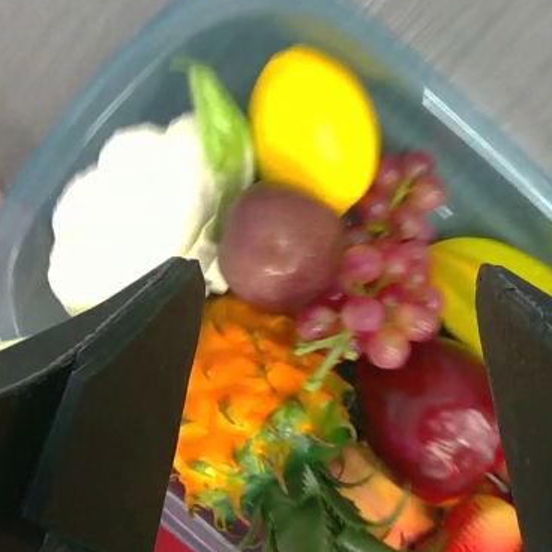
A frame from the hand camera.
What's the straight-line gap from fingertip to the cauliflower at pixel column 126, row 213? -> 13.3 cm.
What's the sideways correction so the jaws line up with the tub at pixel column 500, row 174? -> Right: 7.2 cm.
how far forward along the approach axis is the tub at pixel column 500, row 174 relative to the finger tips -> 9.8 cm.
